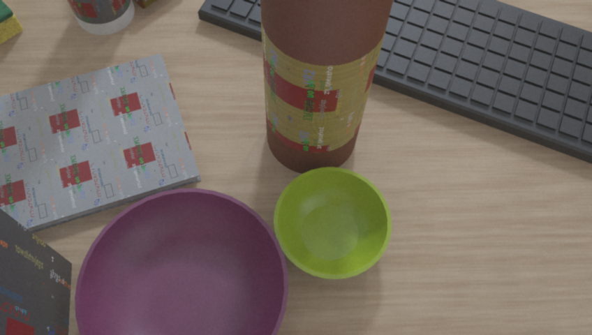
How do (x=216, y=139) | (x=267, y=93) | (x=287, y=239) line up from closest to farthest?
(x=267, y=93) → (x=287, y=239) → (x=216, y=139)

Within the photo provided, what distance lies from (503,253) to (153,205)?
10.62 inches

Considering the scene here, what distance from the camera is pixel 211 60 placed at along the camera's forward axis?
0.492 m

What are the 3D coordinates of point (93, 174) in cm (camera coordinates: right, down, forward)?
(-16.0, 0.5, 43.0)

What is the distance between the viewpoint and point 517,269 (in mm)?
416

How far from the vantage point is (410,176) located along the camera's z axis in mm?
447

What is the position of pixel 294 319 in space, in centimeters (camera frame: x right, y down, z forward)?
(-0.1, 11.1, 39.6)

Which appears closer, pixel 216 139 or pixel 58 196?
pixel 58 196

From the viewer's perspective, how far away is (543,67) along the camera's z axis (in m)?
0.477

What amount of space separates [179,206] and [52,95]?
15.9 centimetres

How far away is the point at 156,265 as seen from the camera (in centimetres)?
40.6

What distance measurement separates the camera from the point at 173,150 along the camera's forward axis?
17.34 inches

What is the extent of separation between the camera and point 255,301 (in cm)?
39.0

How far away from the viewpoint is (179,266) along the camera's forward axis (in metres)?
0.406

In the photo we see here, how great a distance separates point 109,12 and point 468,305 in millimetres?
385

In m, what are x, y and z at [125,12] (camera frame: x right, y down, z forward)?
(-0.156, -0.141, 0.495)

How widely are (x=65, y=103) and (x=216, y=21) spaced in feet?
0.497

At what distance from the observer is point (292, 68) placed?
0.320m

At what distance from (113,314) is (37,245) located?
0.073 metres

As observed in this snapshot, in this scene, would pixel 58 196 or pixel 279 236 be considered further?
pixel 58 196

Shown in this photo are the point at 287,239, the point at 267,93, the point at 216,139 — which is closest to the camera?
the point at 267,93

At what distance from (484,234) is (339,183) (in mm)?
121
